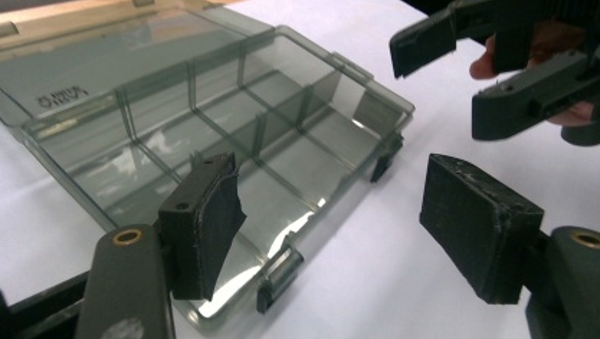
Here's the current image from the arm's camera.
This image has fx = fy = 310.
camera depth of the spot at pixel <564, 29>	18 centimetres
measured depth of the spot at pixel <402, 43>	17 centimetres
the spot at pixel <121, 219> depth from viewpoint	17 centimetres
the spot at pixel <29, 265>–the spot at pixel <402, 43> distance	22 centimetres
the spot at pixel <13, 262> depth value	15 centimetres
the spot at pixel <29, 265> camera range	15 centimetres
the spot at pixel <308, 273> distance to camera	18 centimetres
